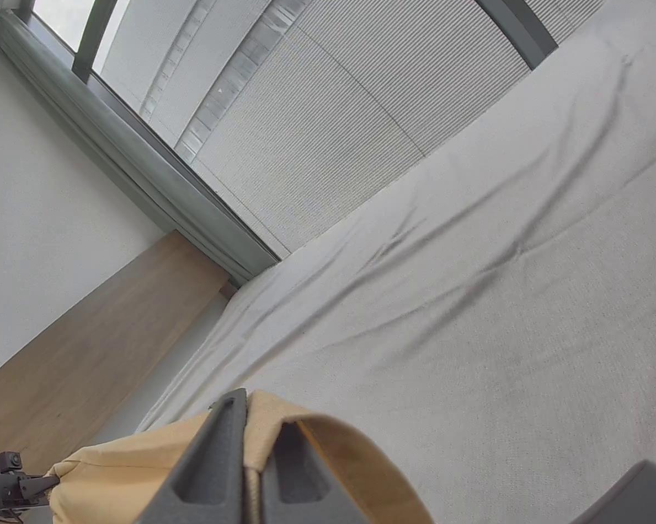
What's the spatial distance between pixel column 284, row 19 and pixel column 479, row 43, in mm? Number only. 707
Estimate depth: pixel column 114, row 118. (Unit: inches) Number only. 39.9
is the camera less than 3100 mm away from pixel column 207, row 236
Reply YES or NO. YES.
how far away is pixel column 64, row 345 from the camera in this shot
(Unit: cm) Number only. 69.9
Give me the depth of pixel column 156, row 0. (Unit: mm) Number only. 820
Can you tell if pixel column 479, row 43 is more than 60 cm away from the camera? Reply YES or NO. YES.
